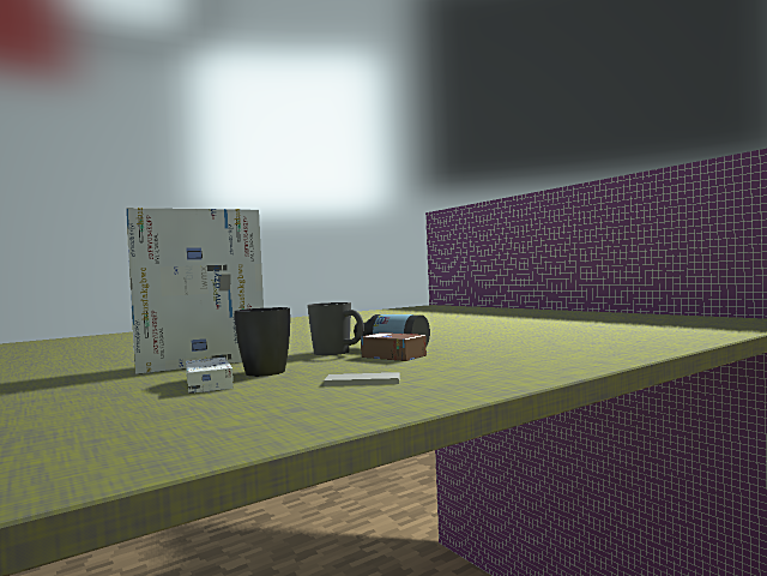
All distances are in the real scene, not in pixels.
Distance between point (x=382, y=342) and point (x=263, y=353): 18.4 centimeters
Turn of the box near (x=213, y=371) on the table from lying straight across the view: 68°
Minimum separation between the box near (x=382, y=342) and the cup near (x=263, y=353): 12.4 centimeters
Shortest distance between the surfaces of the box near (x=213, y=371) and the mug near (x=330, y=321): 17.6 centimeters
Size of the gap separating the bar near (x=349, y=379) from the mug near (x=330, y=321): 18.4 centimeters
